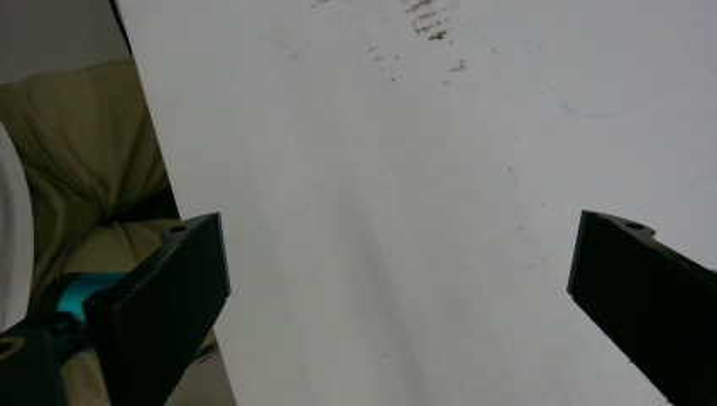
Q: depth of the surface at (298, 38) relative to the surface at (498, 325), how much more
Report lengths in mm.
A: 53 mm, approximately.
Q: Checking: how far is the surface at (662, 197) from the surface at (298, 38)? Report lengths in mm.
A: That's roughly 302 mm.
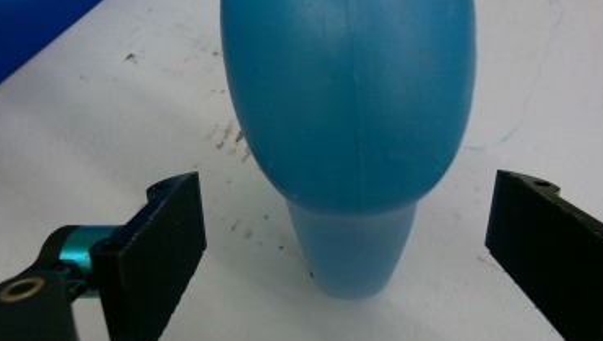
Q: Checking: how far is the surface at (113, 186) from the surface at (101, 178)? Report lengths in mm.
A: That's roughly 12 mm.
